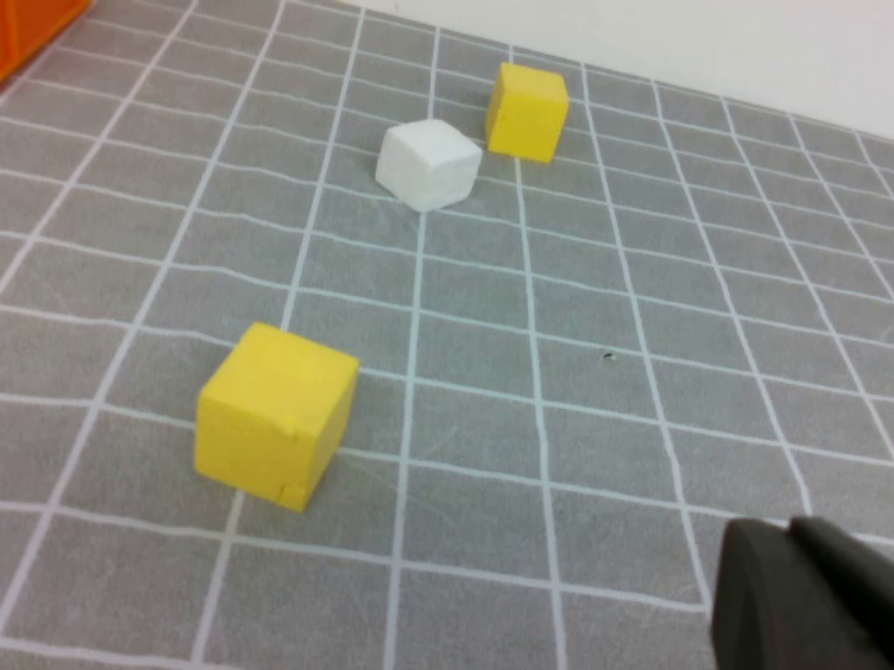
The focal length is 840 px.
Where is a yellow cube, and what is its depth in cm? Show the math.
Position in the image: (274, 405)
Endpoints: (243, 489), (300, 337)
Apparent span = √((300 − 243)² + (489 − 337)²) = 162 px
True span ≈ 4.9 cm
Distance from the camera = focal length × true span / apparent span = 840 × 4.9 / 162 = 25.4 cm
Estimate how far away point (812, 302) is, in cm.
42.2
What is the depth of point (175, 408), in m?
0.276
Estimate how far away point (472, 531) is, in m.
0.268
